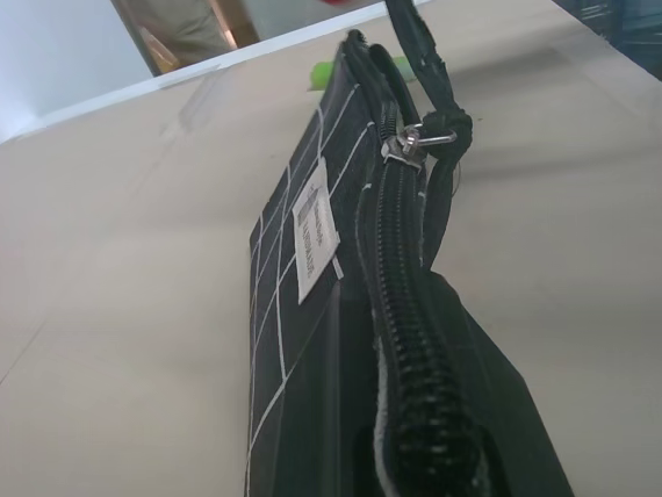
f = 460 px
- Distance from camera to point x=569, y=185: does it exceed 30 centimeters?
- No
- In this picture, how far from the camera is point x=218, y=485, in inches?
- Estimated at 6.3 inches.
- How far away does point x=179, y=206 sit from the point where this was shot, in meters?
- Its depth is about 0.356 meters.
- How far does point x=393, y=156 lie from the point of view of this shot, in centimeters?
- Depth: 9.5 centimeters.
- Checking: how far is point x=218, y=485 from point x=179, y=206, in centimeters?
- roughly 24.1 centimeters
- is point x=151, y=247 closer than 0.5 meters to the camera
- Yes
